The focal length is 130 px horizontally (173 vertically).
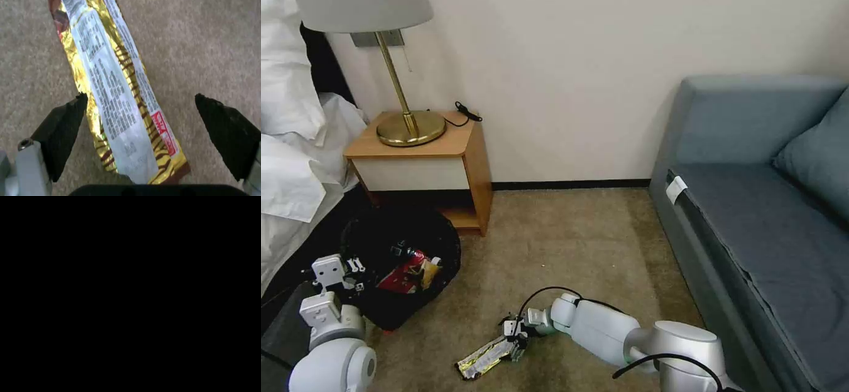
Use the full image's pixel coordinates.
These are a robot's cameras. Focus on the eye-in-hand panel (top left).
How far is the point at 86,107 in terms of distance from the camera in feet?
0.403

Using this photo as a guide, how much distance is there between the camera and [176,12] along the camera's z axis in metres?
0.172

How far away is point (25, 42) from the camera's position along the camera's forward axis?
0.134 m

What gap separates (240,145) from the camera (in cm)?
7.6

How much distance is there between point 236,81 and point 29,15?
24.2cm

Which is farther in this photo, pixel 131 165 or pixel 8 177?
pixel 131 165

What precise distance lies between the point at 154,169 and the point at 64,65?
0.377 feet

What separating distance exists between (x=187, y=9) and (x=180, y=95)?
96 millimetres

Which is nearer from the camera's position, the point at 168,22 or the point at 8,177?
the point at 8,177

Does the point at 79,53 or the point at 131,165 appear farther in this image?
the point at 79,53

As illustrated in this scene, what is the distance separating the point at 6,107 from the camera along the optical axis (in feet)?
0.384

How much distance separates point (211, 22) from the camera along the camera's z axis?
0.176 meters

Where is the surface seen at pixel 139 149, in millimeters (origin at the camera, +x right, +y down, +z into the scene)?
(7, 31, 110)

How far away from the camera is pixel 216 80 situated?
154 millimetres

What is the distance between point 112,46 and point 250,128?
11.5cm

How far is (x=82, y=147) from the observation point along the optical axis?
118 millimetres

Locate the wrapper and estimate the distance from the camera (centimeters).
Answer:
(116, 98), 11.9 centimeters

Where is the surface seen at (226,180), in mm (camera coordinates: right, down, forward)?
(91, 58, 126)
